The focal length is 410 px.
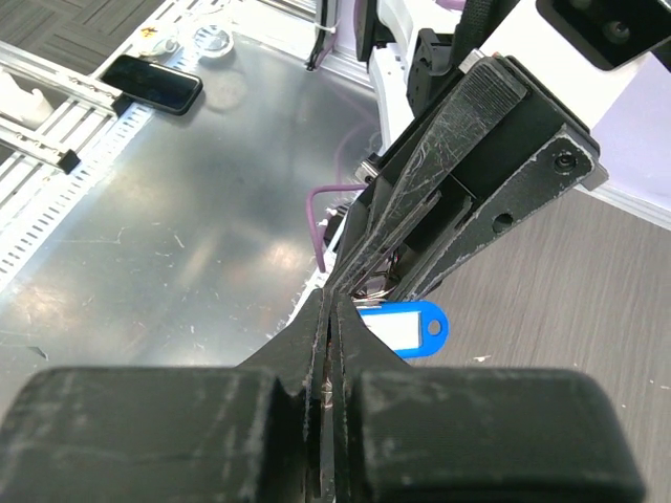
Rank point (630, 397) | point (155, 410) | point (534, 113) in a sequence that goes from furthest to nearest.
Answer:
1. point (630, 397)
2. point (534, 113)
3. point (155, 410)

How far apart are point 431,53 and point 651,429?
52.7cm

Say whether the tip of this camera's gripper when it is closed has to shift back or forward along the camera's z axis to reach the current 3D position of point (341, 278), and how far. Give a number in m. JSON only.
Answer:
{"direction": "forward", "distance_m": 0.021}

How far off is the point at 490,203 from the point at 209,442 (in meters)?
0.159

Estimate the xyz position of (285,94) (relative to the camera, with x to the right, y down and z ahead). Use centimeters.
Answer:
(-8.3, -25.2, 66.0)

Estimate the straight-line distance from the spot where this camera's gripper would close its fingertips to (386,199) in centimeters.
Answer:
6.6

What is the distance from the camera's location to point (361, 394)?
0.126ft

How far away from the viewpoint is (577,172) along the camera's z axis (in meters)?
0.159

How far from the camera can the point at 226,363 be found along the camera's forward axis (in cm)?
49.3

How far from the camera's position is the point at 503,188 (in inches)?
6.54

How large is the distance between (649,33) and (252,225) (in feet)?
1.585

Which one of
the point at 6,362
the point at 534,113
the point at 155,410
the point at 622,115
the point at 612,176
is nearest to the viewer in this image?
the point at 155,410

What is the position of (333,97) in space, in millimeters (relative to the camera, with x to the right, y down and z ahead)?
(-5, -249, 665)

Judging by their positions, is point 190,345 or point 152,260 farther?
point 152,260

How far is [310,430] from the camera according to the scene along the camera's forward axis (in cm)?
5.7

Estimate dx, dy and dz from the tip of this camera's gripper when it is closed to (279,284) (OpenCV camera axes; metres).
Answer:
(-0.072, 0.026, 0.386)

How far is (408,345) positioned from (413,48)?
27.7cm

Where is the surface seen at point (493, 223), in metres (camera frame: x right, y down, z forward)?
(0.065, -0.011, 0.172)

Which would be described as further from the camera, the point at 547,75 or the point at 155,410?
the point at 547,75

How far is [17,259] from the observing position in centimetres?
52.1

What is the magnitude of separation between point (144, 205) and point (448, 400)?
60.3cm

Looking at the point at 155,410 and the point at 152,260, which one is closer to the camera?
the point at 155,410

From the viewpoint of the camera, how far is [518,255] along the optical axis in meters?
0.583

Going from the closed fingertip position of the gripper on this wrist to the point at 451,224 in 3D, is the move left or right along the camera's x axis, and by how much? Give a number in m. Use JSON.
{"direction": "right", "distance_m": 0.051}

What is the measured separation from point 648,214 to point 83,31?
81.23 inches

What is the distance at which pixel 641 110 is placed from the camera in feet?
1.876

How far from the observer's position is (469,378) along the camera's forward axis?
34mm
